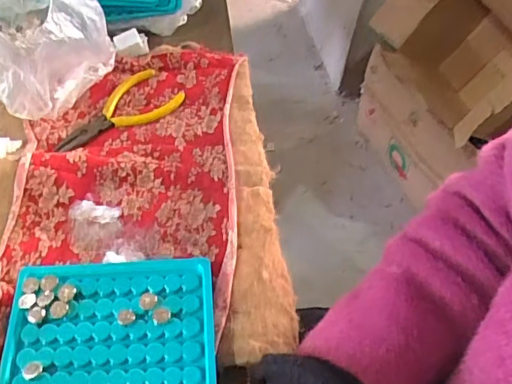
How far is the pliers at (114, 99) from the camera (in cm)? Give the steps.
Opposite edges: (58, 152), (182, 91)
Actual size across the line of sight ≈ 12.6 cm
Size in the image = sqrt((182 - 58)^2 + (152 - 91)^2) = 138 px
Focal length ≈ 500 px
Depth = focal length * actual size / size in the image = 500 * 12.6 / 138 = 45.7 cm
